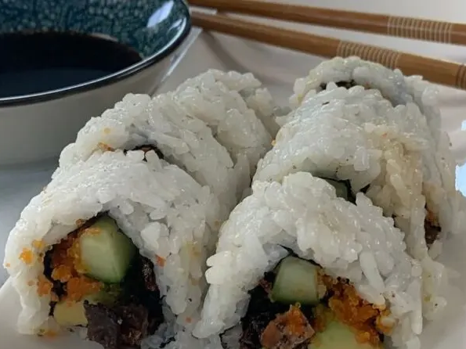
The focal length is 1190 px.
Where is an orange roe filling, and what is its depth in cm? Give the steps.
Location: (352, 311)
Edge pixels: (322, 278), (387, 334)
Span in the image = √((387 − 322)² + (334 − 278)²) = 86 px
Real span ≈ 1.7 cm
Distance = focal length × real span / span in the image = 1190 × 1.7 / 86 = 23.5 cm
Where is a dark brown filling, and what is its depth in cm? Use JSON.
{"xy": [290, 340], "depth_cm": 23.9}
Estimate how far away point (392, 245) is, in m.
0.24
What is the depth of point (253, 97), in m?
0.30
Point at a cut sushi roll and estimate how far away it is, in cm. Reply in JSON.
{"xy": [312, 289], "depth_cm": 23.9}
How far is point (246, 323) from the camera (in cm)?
25.0
